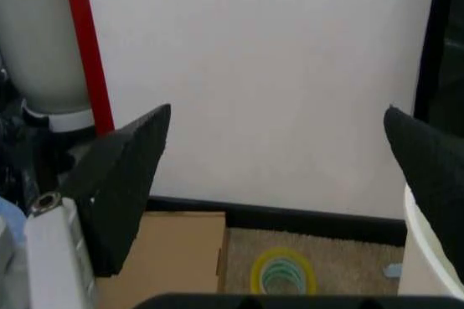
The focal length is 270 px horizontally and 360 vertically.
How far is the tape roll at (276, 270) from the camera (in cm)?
51.8
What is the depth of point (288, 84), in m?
0.518
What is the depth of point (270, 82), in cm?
52.0
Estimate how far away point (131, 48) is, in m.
0.525
